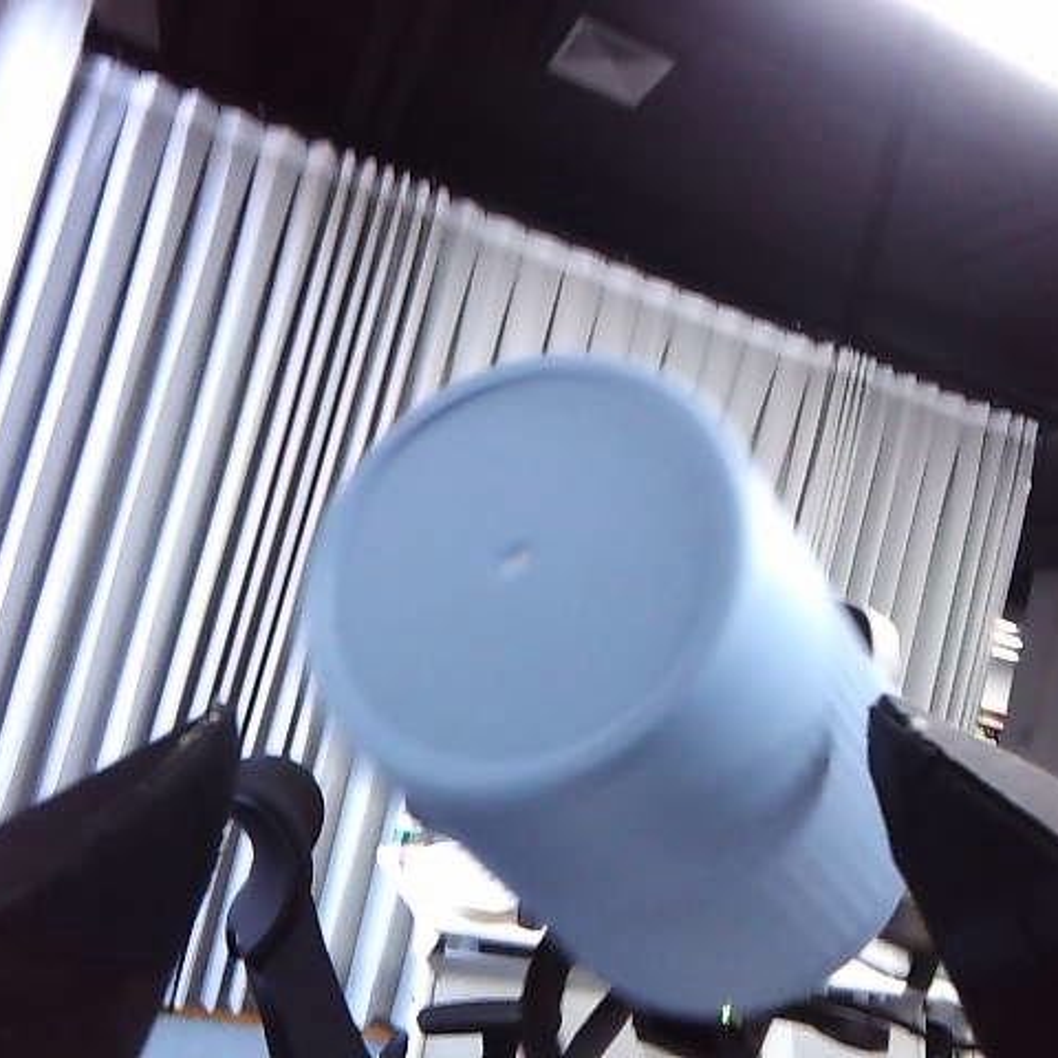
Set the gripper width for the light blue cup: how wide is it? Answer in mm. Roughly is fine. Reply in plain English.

About 57 millimetres, judging by the image.

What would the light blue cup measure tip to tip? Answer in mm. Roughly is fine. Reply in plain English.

Probably 95 millimetres.

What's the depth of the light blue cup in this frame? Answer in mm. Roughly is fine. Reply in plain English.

It's roughly 113 millimetres from the lens.

